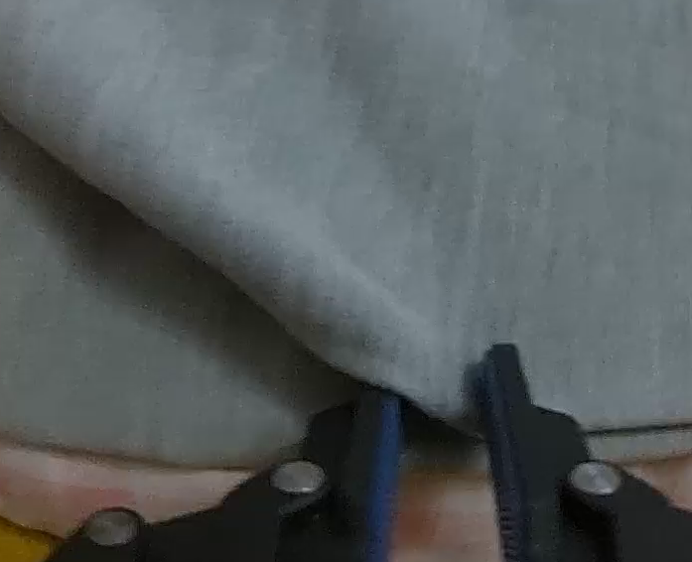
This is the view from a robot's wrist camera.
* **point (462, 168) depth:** 12.9cm.
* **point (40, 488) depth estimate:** 12.2cm.
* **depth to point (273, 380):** 12.3cm.
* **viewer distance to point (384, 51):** 12.7cm.
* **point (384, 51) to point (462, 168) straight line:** 3.1cm.
